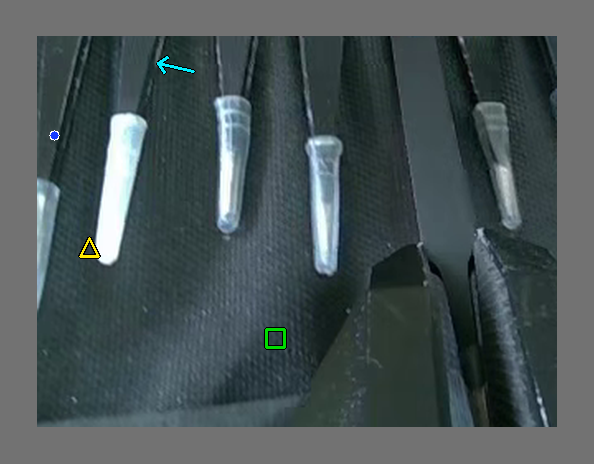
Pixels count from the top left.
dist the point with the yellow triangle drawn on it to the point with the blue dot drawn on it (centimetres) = 2
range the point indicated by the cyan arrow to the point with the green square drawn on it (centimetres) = 6
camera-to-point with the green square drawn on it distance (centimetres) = 11
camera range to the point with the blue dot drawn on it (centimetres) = 12
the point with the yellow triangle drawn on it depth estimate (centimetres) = 12
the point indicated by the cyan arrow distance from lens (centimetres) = 13
